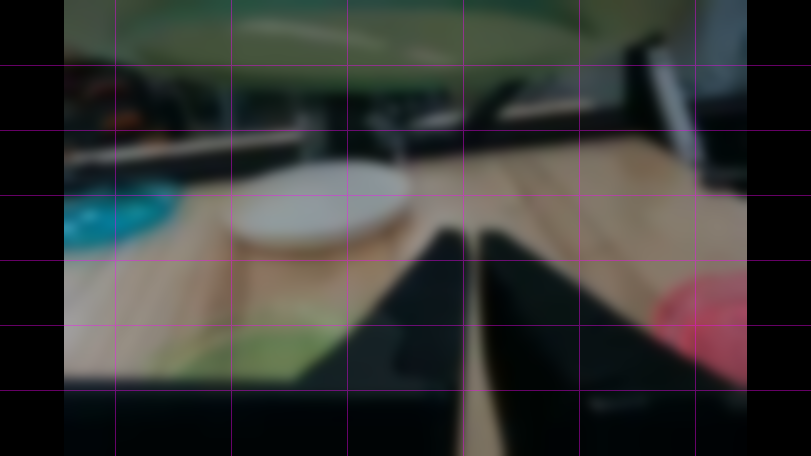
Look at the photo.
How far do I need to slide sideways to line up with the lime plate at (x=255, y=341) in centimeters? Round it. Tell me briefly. 13cm left, roughly.
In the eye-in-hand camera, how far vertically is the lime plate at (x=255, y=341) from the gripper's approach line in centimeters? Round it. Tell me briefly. Roughly 21cm down.
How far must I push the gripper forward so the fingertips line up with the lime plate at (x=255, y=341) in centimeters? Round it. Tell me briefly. Something like 27cm.
